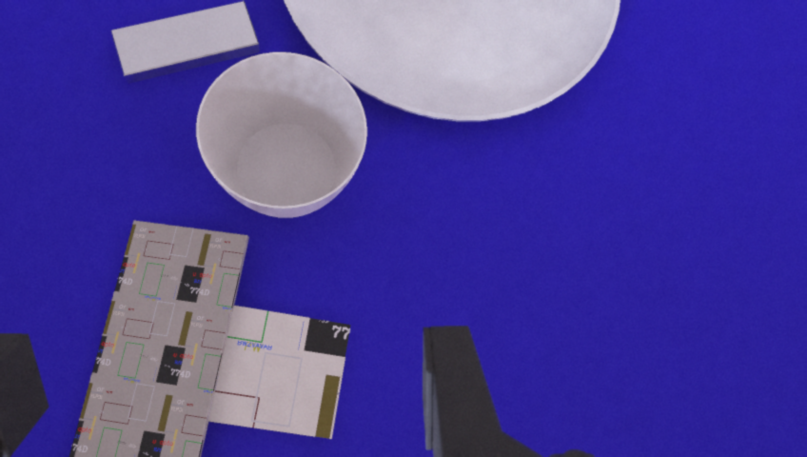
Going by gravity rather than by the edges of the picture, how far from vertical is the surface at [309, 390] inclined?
90°
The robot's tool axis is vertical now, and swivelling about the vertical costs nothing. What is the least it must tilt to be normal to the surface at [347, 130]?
78°
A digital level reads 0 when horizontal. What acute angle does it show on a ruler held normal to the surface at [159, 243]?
79°
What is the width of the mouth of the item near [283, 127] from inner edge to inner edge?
9.6 centimeters
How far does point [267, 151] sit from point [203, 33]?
9.5 centimeters
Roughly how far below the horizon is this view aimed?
73°
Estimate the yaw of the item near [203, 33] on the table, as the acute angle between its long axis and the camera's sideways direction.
20°
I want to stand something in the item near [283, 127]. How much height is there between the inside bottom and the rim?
7.1 centimeters
